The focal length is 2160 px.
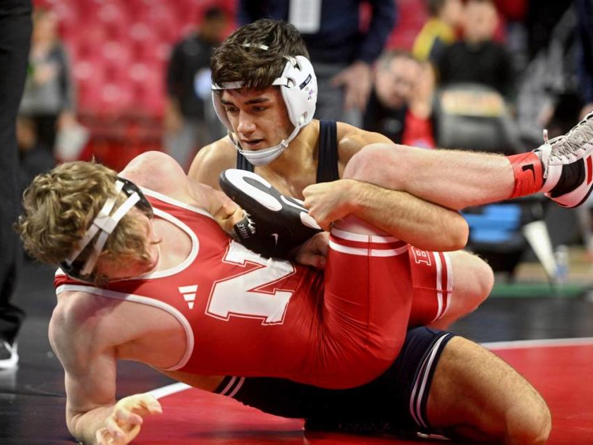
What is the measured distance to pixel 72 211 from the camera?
5264mm

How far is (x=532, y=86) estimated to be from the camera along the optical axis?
23.4 m

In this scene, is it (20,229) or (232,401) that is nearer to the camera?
(20,229)

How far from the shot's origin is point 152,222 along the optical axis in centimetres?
569

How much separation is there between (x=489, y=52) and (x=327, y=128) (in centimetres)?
1130

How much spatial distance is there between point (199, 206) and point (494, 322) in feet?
18.0

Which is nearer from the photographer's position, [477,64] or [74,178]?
[74,178]

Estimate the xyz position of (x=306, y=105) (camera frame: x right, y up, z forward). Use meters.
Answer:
(0.03, 0.37, 6.76)

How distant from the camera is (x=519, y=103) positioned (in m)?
23.2

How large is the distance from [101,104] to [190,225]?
18296 mm

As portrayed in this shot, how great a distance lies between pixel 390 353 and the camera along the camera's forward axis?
5.96 meters

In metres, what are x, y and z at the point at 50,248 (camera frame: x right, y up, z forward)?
(-0.61, -0.06, 5.31)

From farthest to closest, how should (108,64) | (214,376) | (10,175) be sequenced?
1. (108,64)
2. (10,175)
3. (214,376)

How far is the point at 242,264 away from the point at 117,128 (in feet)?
55.8

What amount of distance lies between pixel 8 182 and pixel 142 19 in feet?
54.6

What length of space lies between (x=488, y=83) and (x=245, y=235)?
12356 mm

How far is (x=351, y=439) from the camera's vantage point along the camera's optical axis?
601 cm

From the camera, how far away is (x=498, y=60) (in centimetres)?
1826

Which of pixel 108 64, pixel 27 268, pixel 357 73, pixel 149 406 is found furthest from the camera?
pixel 108 64

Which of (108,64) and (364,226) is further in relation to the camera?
(108,64)

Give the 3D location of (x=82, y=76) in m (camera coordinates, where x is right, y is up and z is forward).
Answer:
(-2.41, 1.64, 24.24)

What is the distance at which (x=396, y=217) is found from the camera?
566 centimetres

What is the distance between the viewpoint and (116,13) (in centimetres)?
2476
